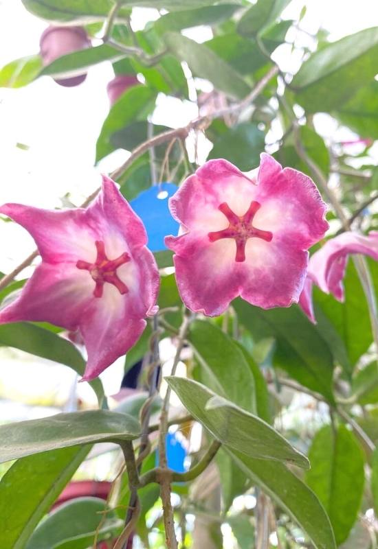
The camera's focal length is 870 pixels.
> What depth would a depth sensor at the camera report for the red flower center near (240,228)? Answer in a sentence.
Relative to the camera, the red flower center near (240,228) sits at a depth of 40.3cm.
> What depth would a depth sensor at the camera report for the blue plastic plant tag near (156,214)? Answer in a sentence.
Relative to the camera, the blue plastic plant tag near (156,214) sits at a depth of 42.9cm.
> What depth would a depth sensor at the camera report for the green leaf near (234,424)? Answer in a sentence.
Relative to the camera, the green leaf near (234,424) sits at a depth of 32.1cm.
> What depth would a depth sensor at the camera report for pixel (206,252)? Answer in a sentence.
Relative to the camera, pixel (206,252) sits at a depth of 39.4cm.
> What depth would a depth sensor at the camera report for the pink petal near (289,204)? Answer in a sentence.
Relative to the camera, the pink petal near (289,204) sits at a depth of 37.9cm.
